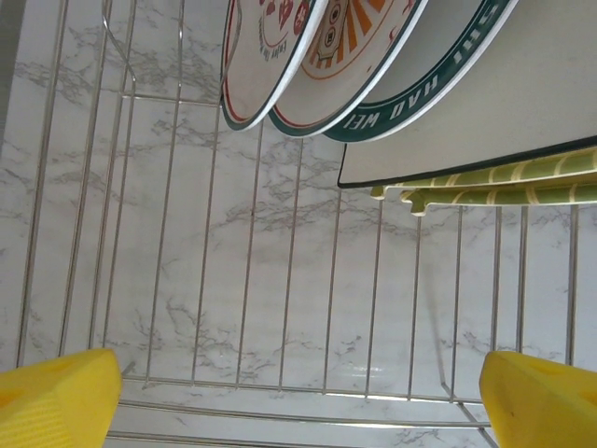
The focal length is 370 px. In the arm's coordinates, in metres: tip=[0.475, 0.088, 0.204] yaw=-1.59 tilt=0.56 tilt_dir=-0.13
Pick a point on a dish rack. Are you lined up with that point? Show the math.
Dish rack: pixel (351, 411)
Going straight down, the gripper lands at: (283, 304)
Offset right in the image ≈ 0.052 m
Offset up in the image ≈ -0.080 m
Image right, in the arm's axes = (cos(yaw), sin(yaw)) = (cos(-1.59), sin(-1.59)) = (-0.019, -1.000)
Image up, in the arm's axes = (-sin(yaw), cos(yaw)) = (1.000, -0.019)
Move = offset right * image right + offset up * image up = 0.052 * (-0.019, -1.000) + (-0.080) * (1.000, -0.019) = (-0.081, -0.050) m
New position = tip + move = (0.475, 0.088) + (-0.081, -0.050) = (0.394, 0.038) m
Distance to move = sqrt((-0.081)^2 + (-0.050)^2) = 0.095 m
Lined up (within 0.02 m)? 0.095 >= 0.02, so no
